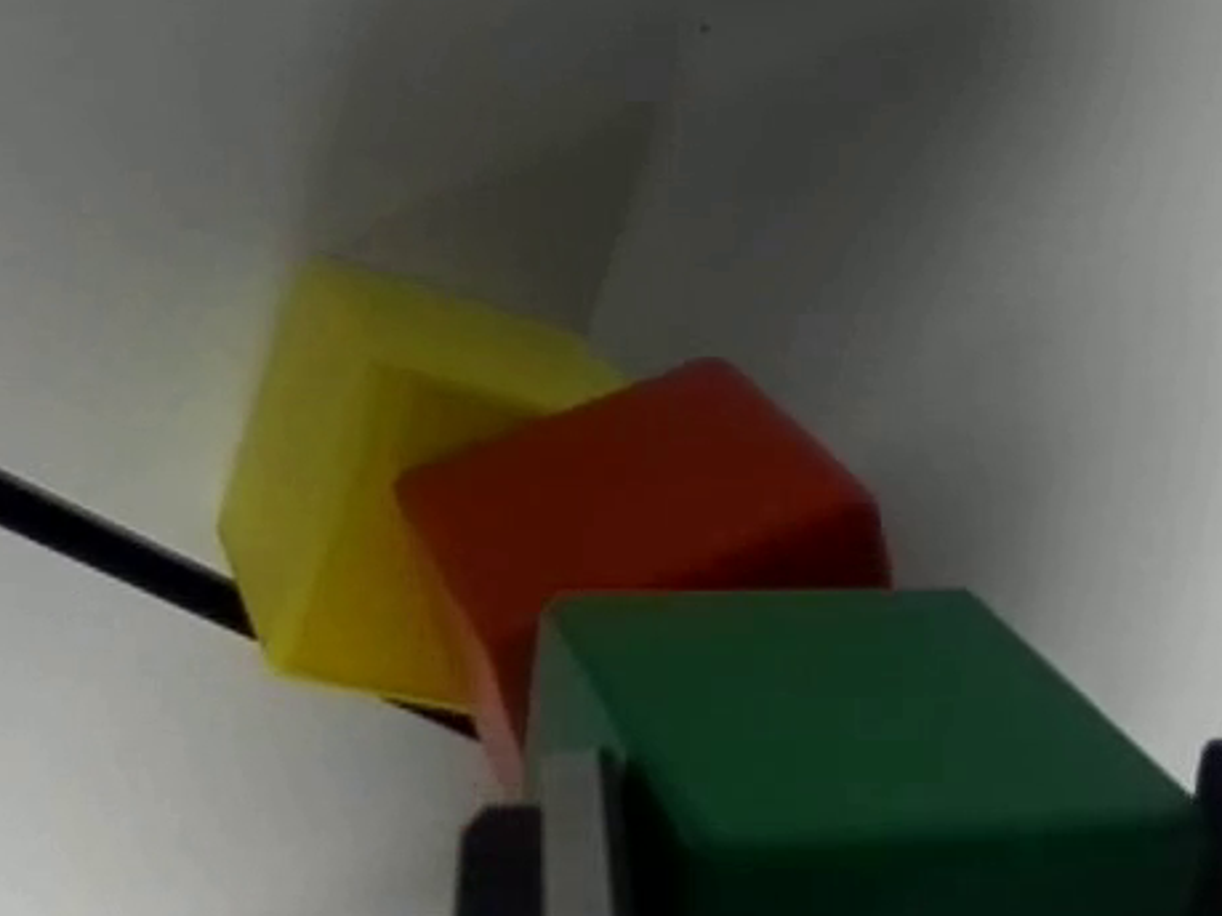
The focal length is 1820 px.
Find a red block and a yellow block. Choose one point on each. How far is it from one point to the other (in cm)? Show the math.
Red block: at (658, 491), depth ≈ 22.6 cm
Yellow block: at (411, 371), depth ≈ 24.3 cm
Gap across the image ≈ 3.6 cm
Depth gap = 24.3 − 22.6 = 1.7 cm
Total distance = √(gap across the image² + depth gap²) = √(3.6² + 1.7²) = 4.0 cm
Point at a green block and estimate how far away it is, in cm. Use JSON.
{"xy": [909, 829], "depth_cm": 15.4}
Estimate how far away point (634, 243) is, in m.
0.299
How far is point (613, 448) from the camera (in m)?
0.237
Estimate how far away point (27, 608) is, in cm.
29.9
